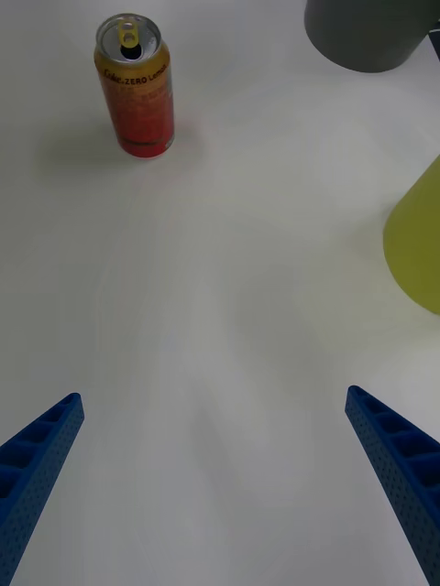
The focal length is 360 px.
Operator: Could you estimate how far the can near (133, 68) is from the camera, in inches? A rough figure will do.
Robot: about 12 in
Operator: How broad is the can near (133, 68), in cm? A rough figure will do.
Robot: about 6 cm
